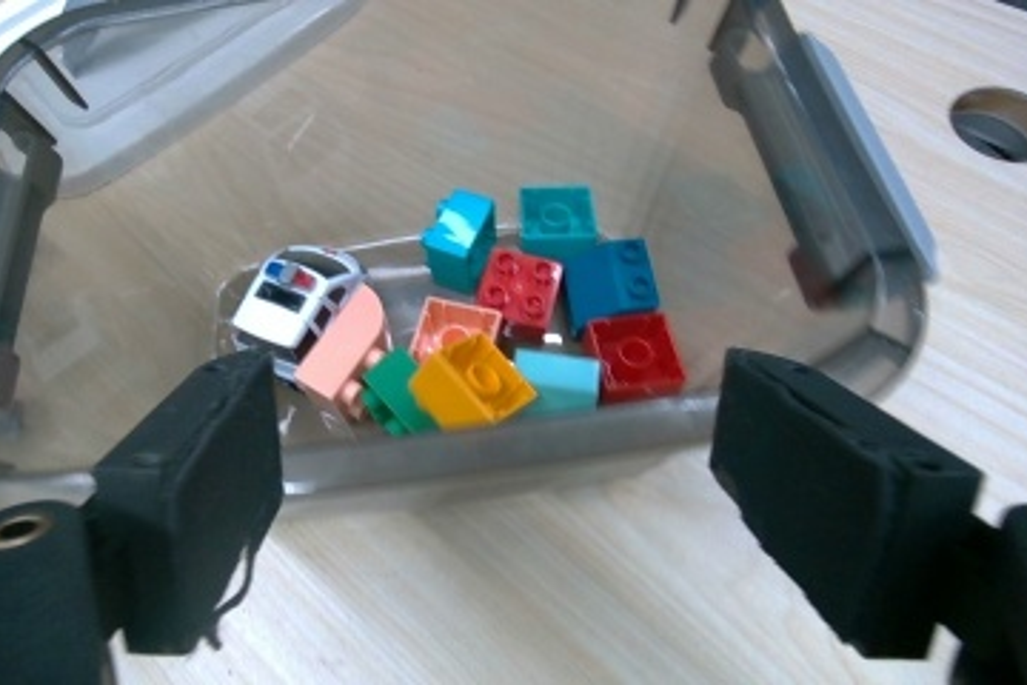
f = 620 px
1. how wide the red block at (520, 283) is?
Approx. 33 millimetres
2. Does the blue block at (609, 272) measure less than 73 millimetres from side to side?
Yes
